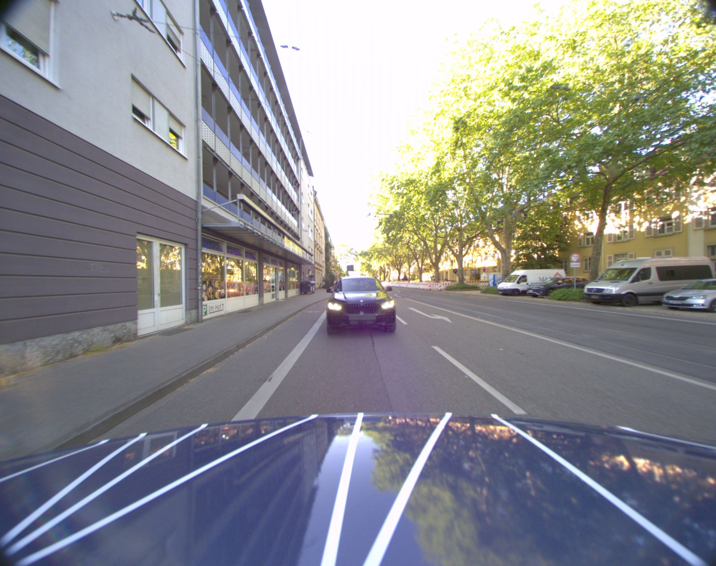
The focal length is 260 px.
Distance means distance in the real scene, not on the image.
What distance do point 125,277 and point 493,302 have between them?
723 inches

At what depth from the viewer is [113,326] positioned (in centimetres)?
541

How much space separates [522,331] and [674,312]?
10.6 metres

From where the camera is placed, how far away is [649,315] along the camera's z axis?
11527 millimetres

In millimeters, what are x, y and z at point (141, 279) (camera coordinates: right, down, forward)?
(-5210, -93, 6329)

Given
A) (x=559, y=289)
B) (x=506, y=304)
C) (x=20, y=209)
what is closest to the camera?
(x=20, y=209)

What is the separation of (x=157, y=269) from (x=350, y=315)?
5.18 meters

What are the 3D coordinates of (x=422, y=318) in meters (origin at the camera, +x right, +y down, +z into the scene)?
(2.68, 1.47, 10.70)

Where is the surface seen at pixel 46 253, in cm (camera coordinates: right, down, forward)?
(-499, -48, 424)

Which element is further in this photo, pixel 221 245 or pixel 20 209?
pixel 221 245

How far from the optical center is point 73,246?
4.64m

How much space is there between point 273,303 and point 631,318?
17421 millimetres

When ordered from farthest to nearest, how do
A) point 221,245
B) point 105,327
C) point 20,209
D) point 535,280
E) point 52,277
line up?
point 535,280
point 221,245
point 105,327
point 52,277
point 20,209

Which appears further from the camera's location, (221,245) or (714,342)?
(221,245)

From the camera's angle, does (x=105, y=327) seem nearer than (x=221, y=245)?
Yes

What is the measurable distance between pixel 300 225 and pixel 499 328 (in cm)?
2304

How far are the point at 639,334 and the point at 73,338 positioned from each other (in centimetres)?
1289

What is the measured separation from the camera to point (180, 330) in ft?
25.0

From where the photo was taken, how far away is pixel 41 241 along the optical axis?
4.15 metres

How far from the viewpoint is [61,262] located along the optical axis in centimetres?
447

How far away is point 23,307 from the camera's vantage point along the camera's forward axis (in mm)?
3925

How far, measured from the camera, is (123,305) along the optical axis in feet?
18.5

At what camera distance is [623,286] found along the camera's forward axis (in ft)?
44.2
